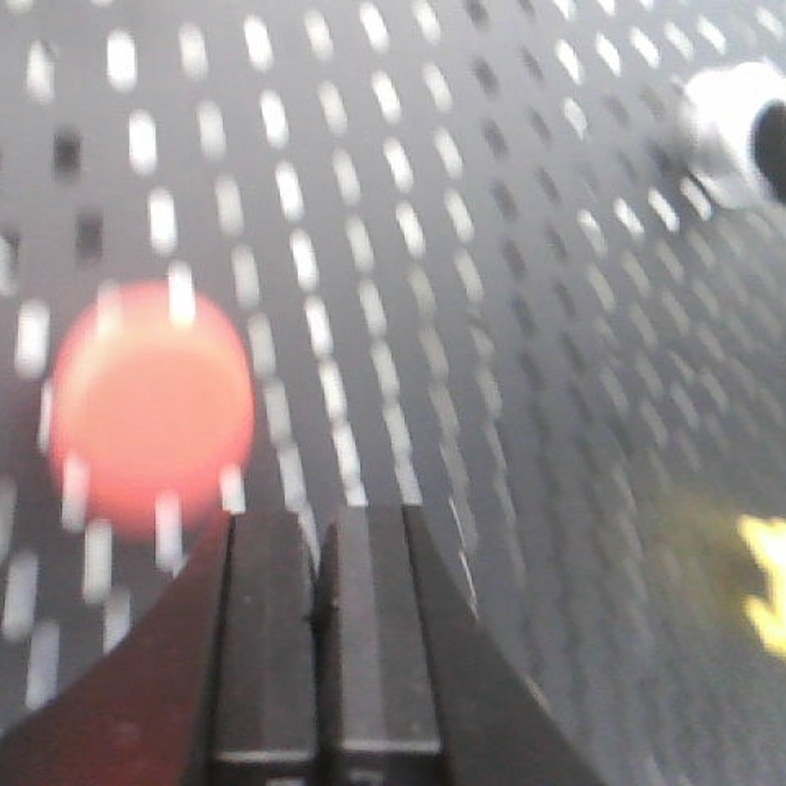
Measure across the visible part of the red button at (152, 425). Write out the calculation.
True span ≈ 5.4 cm
Edges: (152, 284), (152, 533)
Span in pixels = 533 − 284 = 249 px
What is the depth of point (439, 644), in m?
0.084
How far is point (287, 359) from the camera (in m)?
0.189
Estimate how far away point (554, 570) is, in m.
0.239
